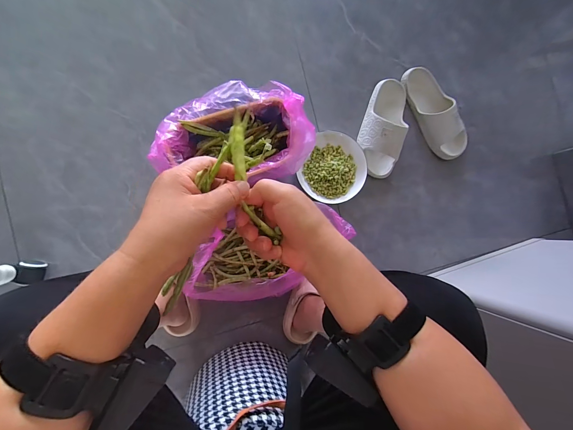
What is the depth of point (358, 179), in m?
0.67
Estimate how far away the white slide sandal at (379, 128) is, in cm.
70.4
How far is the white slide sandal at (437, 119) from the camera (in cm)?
72.2
